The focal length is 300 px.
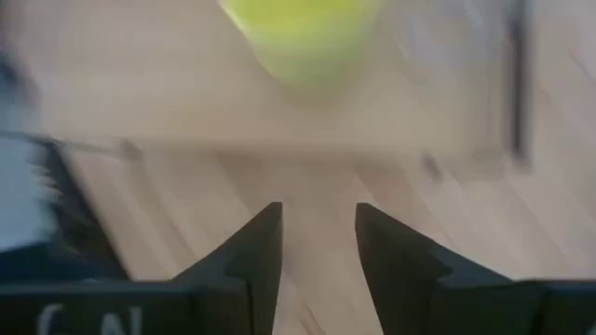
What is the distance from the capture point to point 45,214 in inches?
16.98

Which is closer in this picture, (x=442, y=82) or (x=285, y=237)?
(x=442, y=82)

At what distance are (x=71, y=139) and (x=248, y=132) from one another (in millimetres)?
170

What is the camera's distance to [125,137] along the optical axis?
0.882 ft

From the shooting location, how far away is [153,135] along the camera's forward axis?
0.27 meters

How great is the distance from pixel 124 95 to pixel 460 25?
291 mm

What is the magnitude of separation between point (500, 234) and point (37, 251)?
612 millimetres

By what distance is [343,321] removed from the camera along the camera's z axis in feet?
1.21

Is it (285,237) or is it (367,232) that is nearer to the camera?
(367,232)

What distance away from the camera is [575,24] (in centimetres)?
36.0

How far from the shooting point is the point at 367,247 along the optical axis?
0.10 meters

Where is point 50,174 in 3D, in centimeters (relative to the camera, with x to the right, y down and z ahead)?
(-37.0, 1.1, 44.8)

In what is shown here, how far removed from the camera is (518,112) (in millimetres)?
362

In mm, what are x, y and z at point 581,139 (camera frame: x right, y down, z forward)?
(333, -32, 350)

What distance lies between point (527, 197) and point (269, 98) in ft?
1.07

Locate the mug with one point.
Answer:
(298, 37)

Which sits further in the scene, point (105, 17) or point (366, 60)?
point (105, 17)

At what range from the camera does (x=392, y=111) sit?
23.5 centimetres
